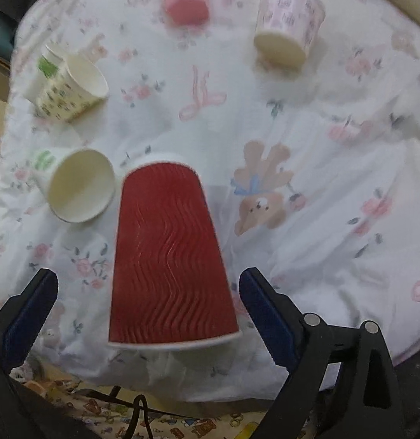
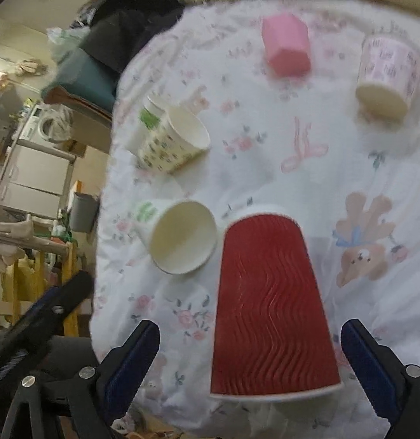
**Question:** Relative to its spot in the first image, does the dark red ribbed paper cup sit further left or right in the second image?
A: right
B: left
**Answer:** A

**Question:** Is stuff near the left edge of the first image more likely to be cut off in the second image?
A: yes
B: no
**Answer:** B

